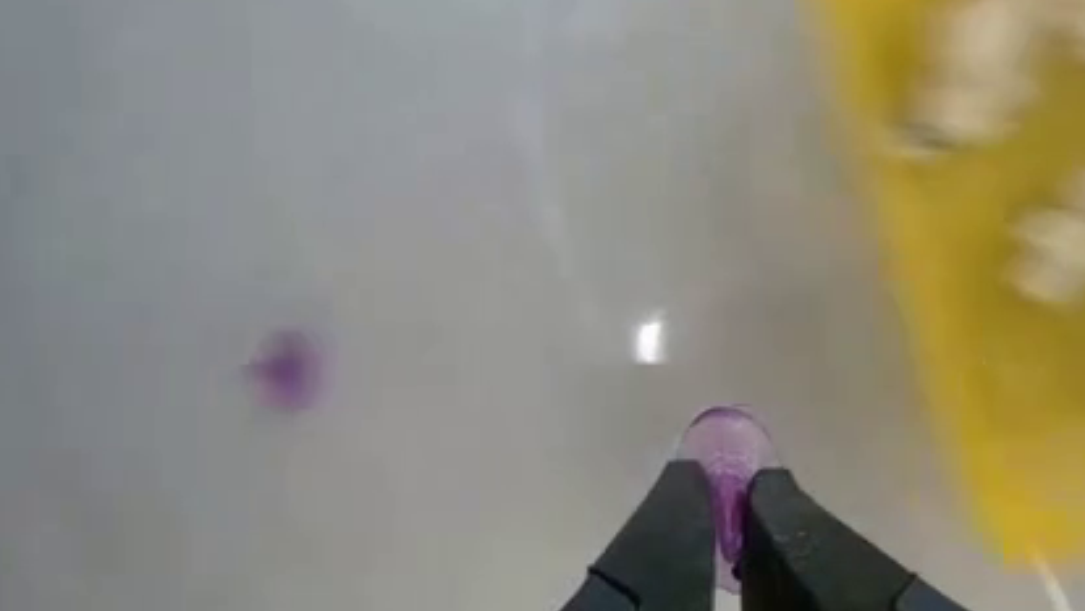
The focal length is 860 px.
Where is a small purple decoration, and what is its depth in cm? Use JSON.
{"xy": [286, 365], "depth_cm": 24.4}
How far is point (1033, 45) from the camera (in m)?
0.208
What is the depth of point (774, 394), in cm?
22.6
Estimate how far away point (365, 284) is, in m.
0.240
